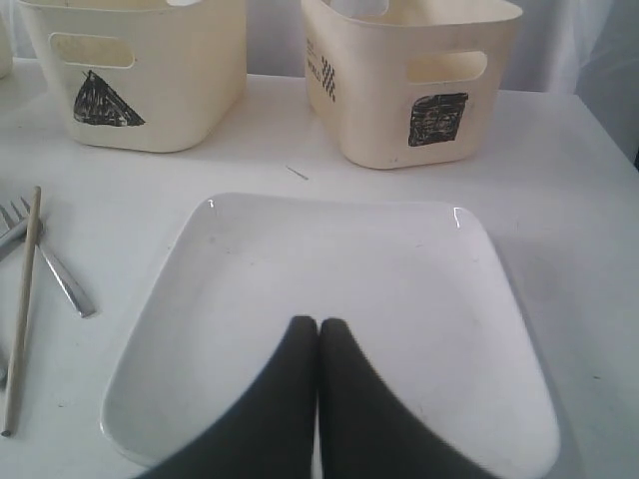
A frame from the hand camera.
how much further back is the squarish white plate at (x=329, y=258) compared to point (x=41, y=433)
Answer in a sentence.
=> I'd say 118 millimeters.
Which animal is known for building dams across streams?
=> The beaver
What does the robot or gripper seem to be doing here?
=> It seems to be set up for sorting or moving utensils among the containers on the table, though it isn't clear which.
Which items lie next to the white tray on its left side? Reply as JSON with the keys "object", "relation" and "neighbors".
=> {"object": "white tray", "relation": "next to", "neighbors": ["fork", "thin wooden stick"]}
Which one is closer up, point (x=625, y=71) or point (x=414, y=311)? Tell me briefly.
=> Point (x=414, y=311).
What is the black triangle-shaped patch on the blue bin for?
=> The bin with the black triangle-shaped patch is cream, not blue, and the photo doesn't show what the patch is for.
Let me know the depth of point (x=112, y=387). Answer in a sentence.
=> I'd say 286 millimeters.
